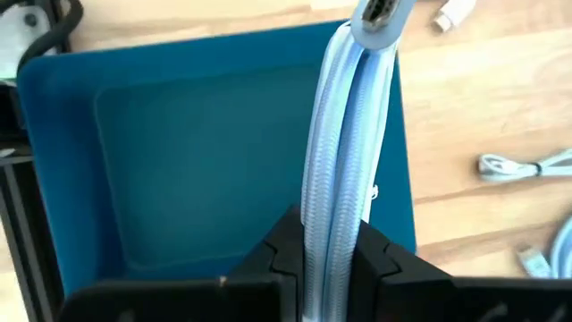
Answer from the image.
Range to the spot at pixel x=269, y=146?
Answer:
10.9 inches.
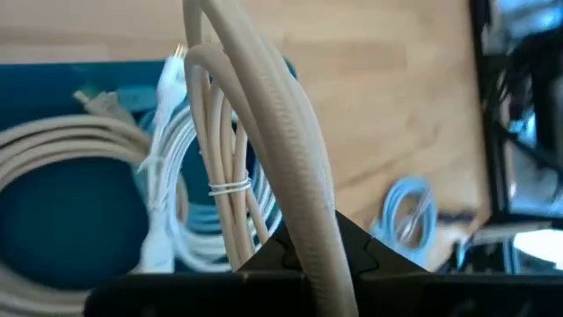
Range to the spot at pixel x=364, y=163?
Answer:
16.6 inches.
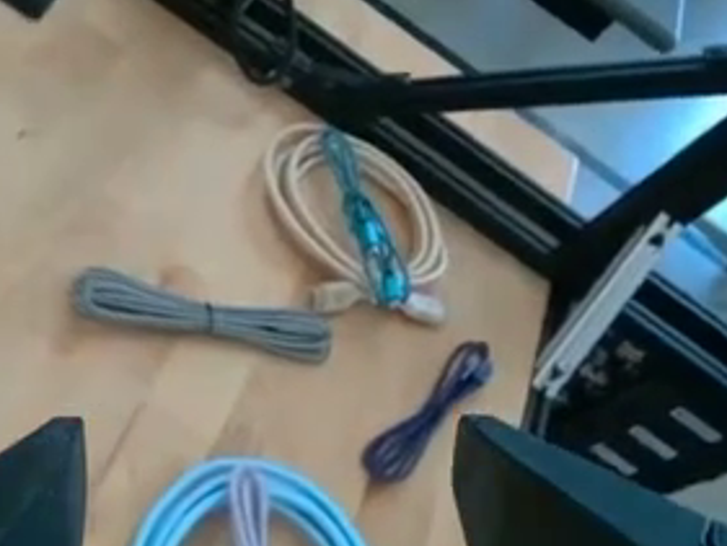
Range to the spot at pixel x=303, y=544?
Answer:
18.2 inches.
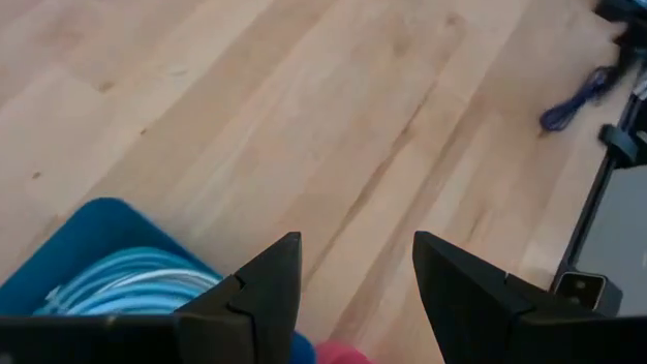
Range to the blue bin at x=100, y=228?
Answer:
9.1 inches.
